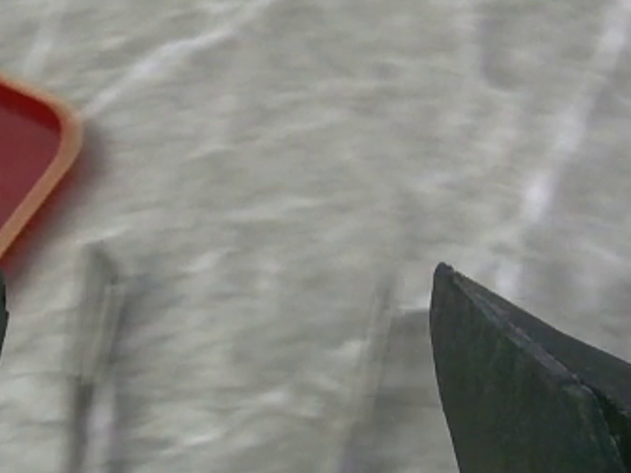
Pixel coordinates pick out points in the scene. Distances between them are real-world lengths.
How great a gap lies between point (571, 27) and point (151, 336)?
0.786 ft

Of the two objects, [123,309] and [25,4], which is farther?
[25,4]

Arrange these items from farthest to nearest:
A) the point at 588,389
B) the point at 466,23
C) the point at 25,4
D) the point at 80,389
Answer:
the point at 25,4 → the point at 466,23 → the point at 80,389 → the point at 588,389

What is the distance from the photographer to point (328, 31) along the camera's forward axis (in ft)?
1.213

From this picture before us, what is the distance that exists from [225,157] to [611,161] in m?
0.166

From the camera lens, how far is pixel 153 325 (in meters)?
0.306

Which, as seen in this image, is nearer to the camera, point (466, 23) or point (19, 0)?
point (466, 23)

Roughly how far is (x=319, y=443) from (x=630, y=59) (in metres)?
0.220

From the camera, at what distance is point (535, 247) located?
307 millimetres

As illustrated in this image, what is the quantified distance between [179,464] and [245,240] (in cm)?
9.6

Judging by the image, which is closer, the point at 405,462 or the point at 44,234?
the point at 405,462

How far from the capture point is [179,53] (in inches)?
14.69

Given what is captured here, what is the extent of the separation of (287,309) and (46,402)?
0.344ft

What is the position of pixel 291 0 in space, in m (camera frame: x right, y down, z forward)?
(-0.013, -0.123, 0.382)

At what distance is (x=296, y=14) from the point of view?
0.377 metres

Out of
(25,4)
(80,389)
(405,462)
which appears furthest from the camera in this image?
(25,4)

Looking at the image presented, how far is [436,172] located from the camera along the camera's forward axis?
12.89 inches

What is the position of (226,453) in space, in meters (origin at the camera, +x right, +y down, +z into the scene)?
(-0.034, 0.081, 0.280)

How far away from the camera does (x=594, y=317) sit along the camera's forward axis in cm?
29.3

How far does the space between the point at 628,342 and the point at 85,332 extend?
212 millimetres

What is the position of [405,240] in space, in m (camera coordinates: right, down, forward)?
(0.037, 0.001, 0.314)

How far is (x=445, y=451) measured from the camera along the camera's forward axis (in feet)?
0.902

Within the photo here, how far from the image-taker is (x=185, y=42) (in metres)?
0.376
